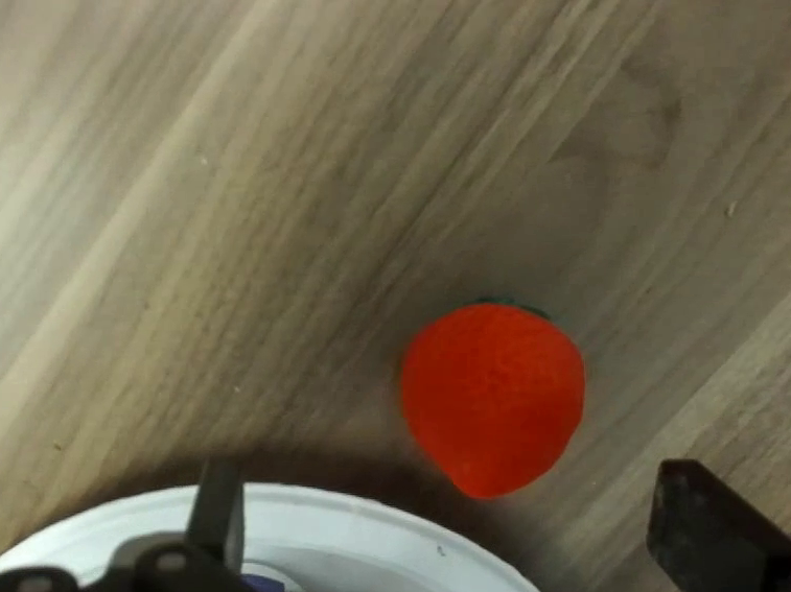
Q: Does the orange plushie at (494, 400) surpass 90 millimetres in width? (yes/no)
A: no
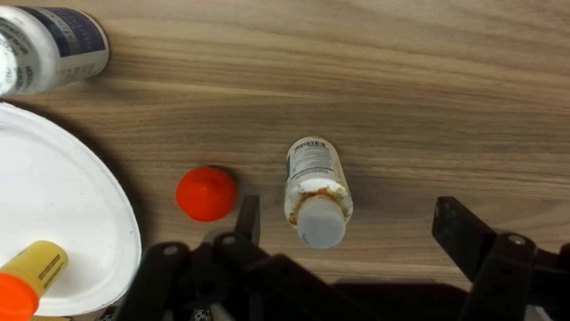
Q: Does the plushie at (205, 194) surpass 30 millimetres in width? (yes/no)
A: yes
